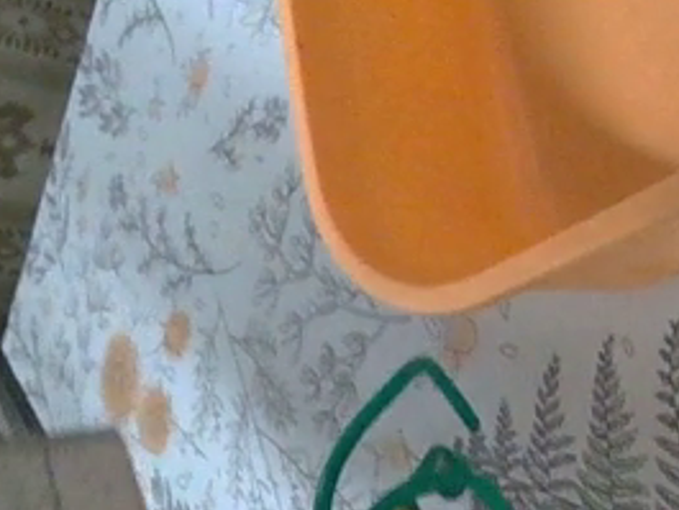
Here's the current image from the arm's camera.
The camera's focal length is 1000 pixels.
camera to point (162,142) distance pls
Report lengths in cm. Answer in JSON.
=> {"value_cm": 44.4}
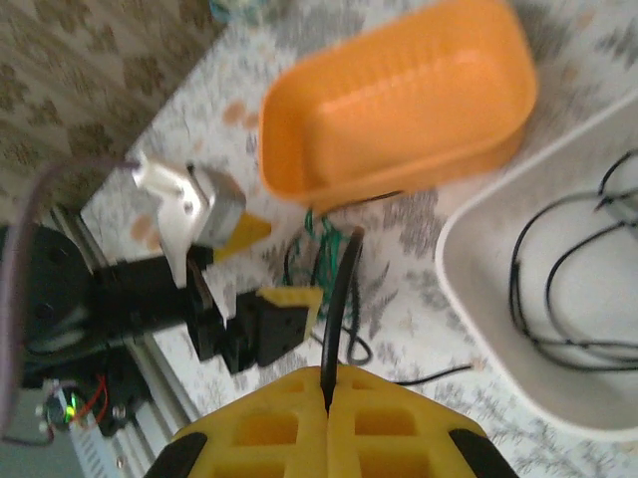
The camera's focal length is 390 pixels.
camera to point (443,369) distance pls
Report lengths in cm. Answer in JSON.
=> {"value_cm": 30.6}
